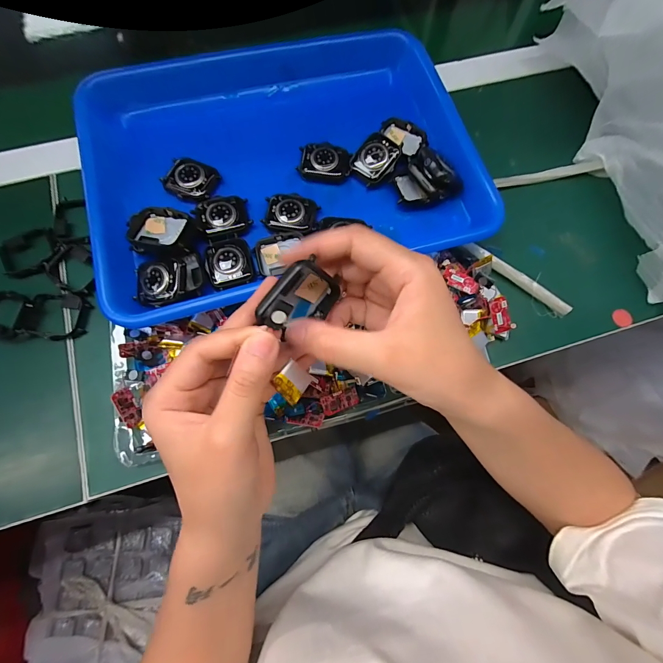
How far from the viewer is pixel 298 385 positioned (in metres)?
0.19

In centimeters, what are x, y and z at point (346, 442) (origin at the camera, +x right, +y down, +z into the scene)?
(1.8, 13.2, 40.6)

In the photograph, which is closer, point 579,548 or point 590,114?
point 579,548

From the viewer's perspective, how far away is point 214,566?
0.618 feet

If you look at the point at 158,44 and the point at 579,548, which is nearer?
the point at 579,548

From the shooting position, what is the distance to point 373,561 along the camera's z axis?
0.28m

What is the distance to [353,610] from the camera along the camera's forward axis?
0.26 metres

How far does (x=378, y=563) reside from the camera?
0.28 metres

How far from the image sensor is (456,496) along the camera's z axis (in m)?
0.31

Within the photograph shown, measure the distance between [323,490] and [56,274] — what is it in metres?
0.34

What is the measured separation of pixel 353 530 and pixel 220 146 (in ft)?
1.33

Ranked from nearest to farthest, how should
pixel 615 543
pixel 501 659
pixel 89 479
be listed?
pixel 501 659 → pixel 615 543 → pixel 89 479

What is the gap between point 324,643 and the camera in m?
0.21

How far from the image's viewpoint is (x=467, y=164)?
30.4cm

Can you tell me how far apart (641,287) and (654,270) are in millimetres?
19

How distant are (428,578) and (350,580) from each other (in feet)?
0.21

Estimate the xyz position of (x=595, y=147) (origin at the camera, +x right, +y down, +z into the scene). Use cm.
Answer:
(24.9, -17.4, 32.0)

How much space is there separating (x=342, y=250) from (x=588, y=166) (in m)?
0.30

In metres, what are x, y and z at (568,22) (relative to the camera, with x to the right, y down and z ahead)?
(0.238, -0.311, 0.341)

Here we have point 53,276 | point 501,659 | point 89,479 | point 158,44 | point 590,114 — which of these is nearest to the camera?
point 501,659

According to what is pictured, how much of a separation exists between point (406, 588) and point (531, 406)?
16.7 cm

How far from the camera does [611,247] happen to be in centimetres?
31.6

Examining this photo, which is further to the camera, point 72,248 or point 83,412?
point 72,248
